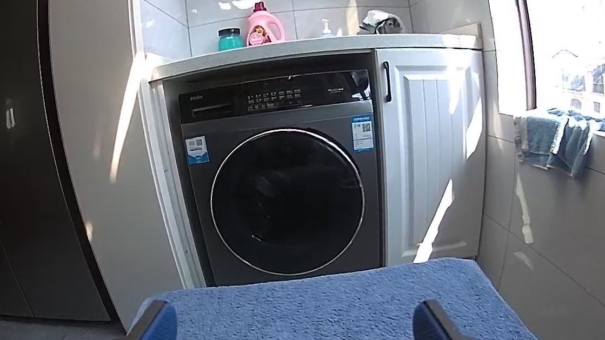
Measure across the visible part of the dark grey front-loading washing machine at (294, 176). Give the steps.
Physical span ≈ 59.2 cm
Endpoints: (192, 189), (377, 167)
Apparent span = sqrt((377 - 192)^2 + (189 - 167)^2) = 186 px
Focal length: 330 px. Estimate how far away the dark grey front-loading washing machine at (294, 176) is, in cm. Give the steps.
Depth = focal length * physical span / apparent span = 330 * 59.2 / 186 = 105.0 cm
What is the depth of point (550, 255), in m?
0.750
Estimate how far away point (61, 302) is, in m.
1.151
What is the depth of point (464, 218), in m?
1.133
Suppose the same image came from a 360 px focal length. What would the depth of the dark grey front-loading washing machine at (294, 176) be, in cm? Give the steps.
Depth = focal length * physical span / apparent span = 360 * 59.2 / 186 = 114.6 cm
